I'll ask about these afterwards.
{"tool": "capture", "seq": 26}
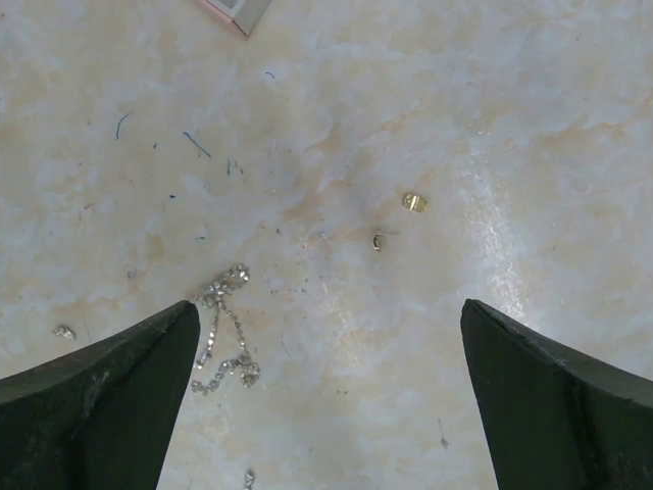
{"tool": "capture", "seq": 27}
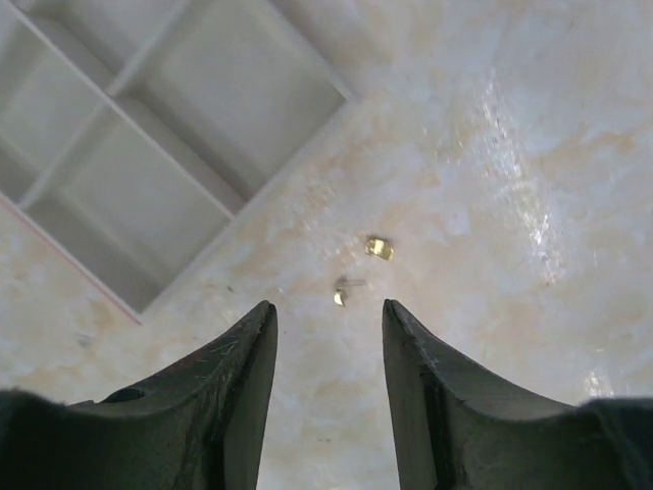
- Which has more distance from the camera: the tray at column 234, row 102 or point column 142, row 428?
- The tray at column 234, row 102 is the farther one.
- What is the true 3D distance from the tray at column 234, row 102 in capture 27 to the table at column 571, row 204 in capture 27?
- About 17.7 centimetres.
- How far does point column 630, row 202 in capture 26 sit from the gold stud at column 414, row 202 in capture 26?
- My estimate is 13.2 centimetres.
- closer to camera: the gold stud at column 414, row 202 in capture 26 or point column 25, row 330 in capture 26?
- That's the gold stud at column 414, row 202 in capture 26.
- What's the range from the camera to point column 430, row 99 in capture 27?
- 21.1 centimetres, roughly.
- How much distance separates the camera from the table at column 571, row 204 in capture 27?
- Approximately 21.6 centimetres.
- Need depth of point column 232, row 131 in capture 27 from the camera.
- 23.0 centimetres, roughly.
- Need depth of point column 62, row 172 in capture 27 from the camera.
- Approximately 24.1 centimetres.
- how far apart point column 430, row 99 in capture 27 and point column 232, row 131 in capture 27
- I'd say 10.1 centimetres.
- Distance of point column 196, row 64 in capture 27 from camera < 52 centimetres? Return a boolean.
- True
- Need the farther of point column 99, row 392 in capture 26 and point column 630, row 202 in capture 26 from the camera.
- That's point column 630, row 202 in capture 26.
